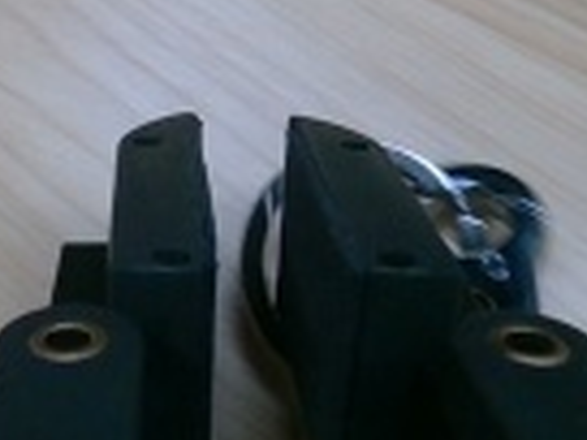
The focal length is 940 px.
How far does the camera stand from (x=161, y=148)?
91 mm

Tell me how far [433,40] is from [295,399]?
0.057m

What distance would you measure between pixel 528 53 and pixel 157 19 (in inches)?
2.05

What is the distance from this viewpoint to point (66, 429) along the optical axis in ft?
0.202

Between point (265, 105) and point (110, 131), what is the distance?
21 millimetres

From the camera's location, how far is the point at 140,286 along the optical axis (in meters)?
0.073

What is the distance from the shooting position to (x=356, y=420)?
78 mm

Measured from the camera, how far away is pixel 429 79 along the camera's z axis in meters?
0.131

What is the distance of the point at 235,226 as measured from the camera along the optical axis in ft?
0.329

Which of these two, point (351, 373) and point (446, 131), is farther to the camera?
point (446, 131)

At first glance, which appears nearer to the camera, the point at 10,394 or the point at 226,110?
the point at 10,394

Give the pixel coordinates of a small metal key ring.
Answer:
(481, 213)

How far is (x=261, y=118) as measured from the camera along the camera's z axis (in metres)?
0.126

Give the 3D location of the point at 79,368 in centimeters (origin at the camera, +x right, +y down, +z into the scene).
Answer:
(-1.6, 1.1, 6.7)

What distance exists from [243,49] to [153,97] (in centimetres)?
1.5

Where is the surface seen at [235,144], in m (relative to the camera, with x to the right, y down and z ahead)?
(-0.008, -0.010, 0.124)

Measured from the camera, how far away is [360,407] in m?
0.078
